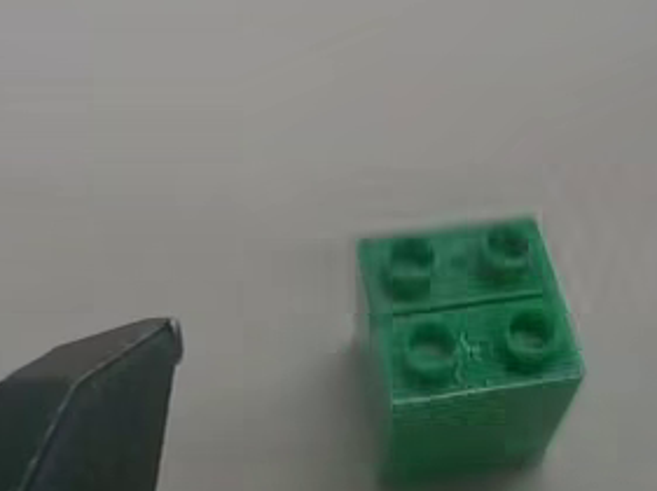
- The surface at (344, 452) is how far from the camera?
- In this image, the depth of the surface at (344, 452) is roughly 6.5 in.
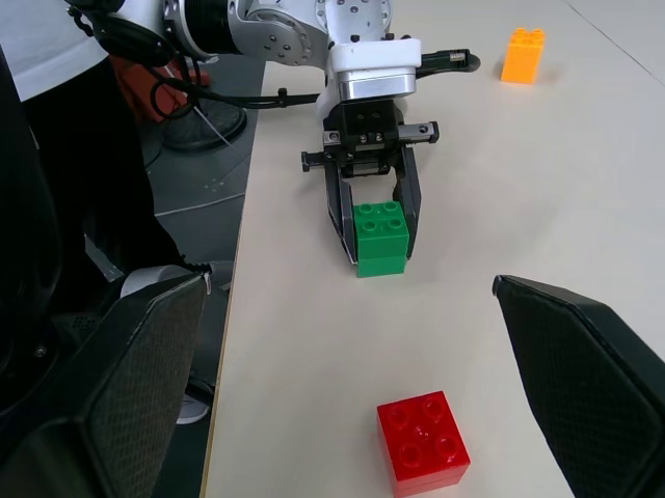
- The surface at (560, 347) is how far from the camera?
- In this image, the depth of the surface at (560, 347) is roughly 2.9 in.
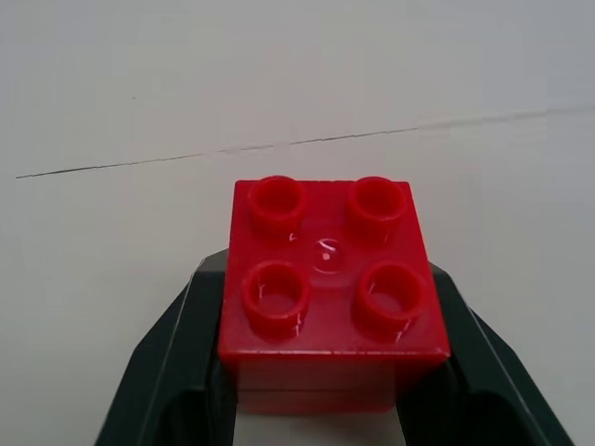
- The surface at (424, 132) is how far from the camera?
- In this image, the depth of the surface at (424, 132) is roughly 5.3 in.
